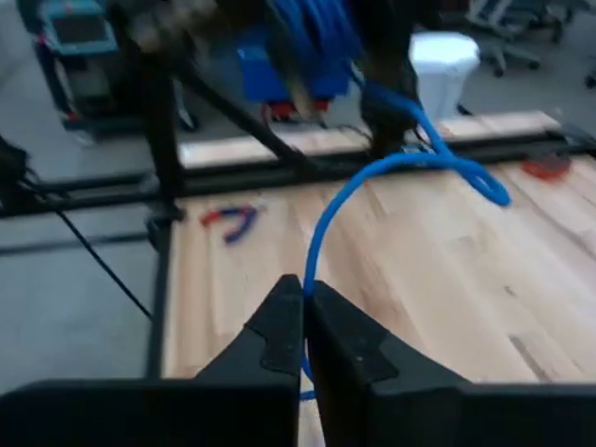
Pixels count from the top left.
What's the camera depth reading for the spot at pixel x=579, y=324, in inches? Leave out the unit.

17.8

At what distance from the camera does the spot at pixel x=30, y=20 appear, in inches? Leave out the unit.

73.9

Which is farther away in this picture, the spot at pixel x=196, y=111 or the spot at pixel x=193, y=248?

spot at pixel x=196, y=111

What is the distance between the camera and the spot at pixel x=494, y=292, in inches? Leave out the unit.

19.2

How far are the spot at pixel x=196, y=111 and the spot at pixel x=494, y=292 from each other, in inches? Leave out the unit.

97.8

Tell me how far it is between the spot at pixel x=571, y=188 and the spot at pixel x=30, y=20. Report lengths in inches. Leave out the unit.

91.9

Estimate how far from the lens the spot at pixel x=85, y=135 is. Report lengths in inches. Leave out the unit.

92.2

